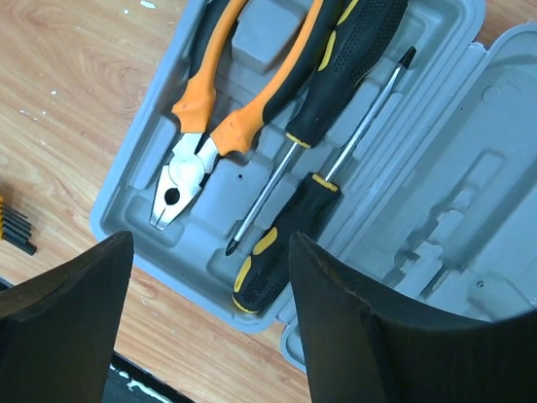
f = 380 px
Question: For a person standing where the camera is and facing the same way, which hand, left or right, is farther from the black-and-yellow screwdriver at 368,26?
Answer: left

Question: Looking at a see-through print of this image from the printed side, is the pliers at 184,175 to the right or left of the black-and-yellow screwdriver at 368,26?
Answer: left

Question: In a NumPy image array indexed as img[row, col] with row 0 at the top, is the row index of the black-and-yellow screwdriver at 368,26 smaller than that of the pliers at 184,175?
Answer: yes

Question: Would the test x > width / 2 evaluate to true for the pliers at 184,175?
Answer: no

